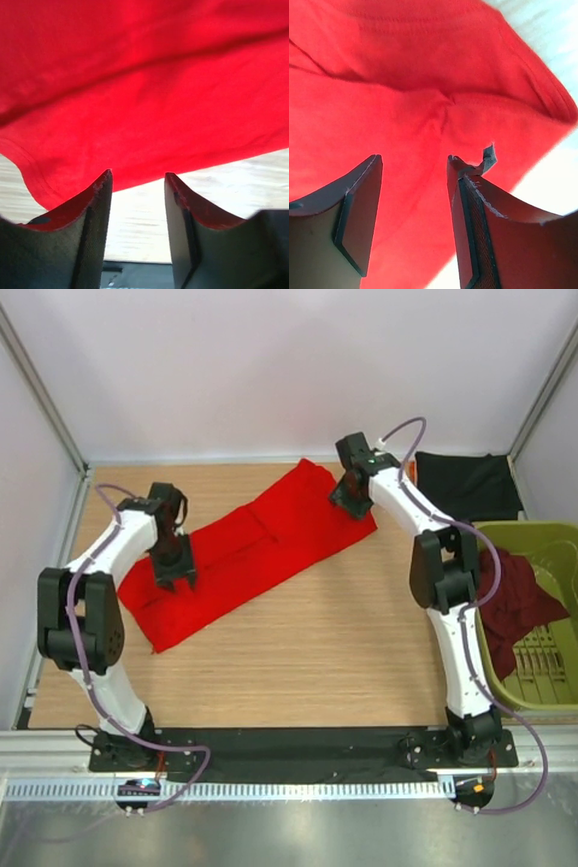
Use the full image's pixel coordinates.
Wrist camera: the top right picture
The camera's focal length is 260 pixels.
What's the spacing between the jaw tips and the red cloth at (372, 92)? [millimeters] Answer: 61
